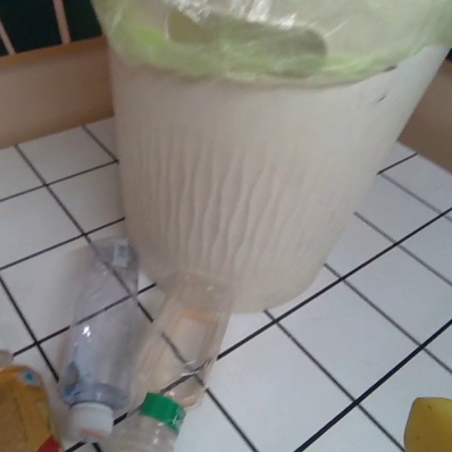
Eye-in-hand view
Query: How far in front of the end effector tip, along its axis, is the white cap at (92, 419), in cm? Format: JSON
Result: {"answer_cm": 16.1}
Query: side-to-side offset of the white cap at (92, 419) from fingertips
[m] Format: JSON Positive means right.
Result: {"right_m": -0.064}
